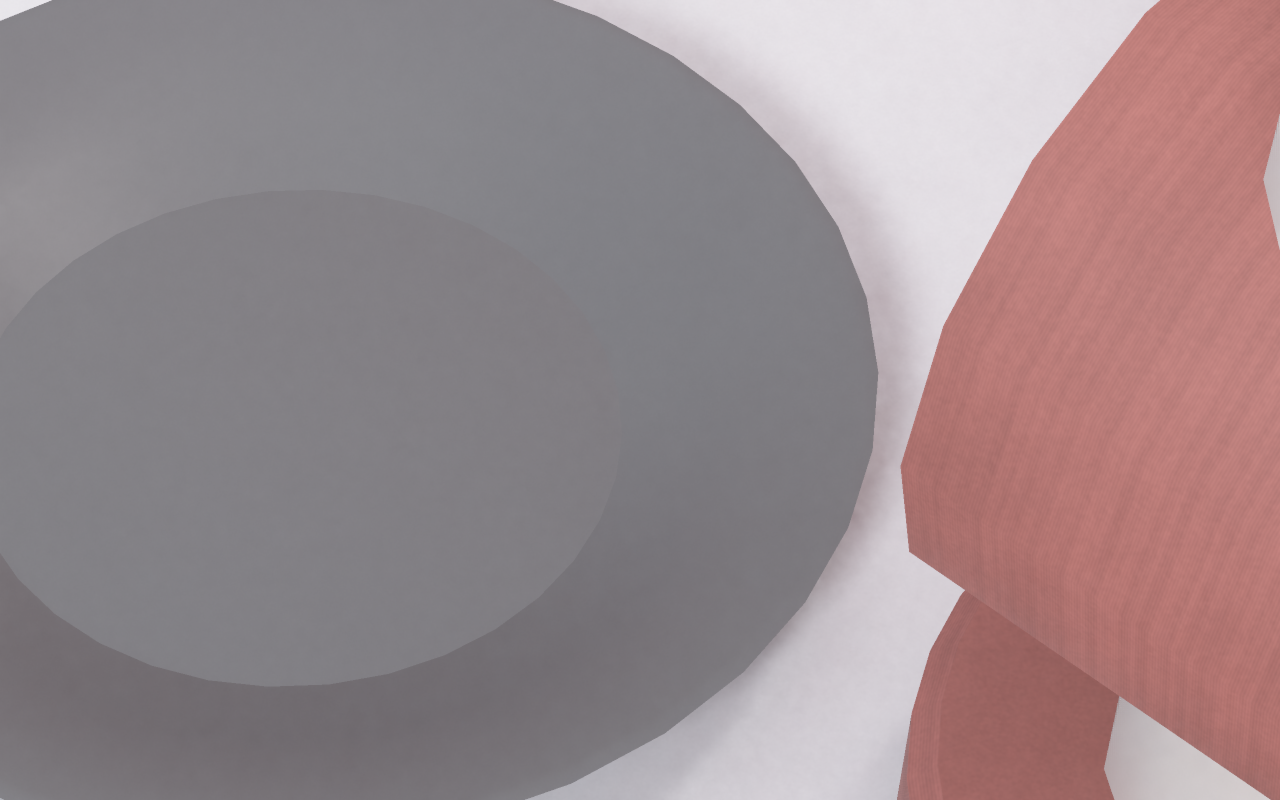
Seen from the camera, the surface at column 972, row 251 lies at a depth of 0.59m.
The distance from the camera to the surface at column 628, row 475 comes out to 0.54m.
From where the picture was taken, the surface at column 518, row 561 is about 0.53m away.
